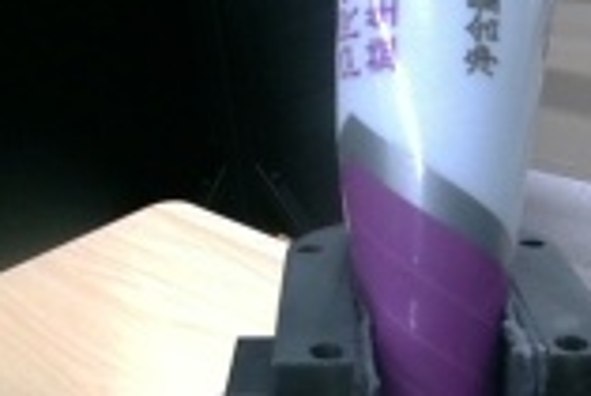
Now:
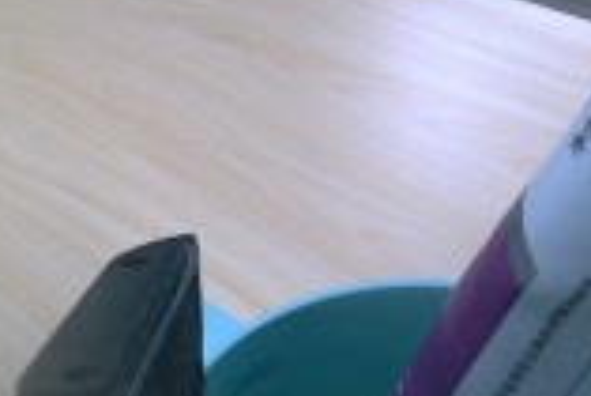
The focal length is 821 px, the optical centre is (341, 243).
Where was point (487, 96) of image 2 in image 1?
out of view
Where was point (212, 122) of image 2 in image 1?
out of view
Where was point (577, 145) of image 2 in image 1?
moved
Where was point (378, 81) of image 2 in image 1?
out of view
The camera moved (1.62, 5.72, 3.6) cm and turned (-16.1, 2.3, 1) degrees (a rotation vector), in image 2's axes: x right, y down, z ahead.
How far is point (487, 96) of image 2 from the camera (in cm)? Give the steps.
In image 1: out of view, so can't triangulate
Depth ≈ 36.3 cm
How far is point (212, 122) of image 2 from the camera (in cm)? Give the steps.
In image 1: out of view, so can't triangulate
Depth ≈ 36.8 cm
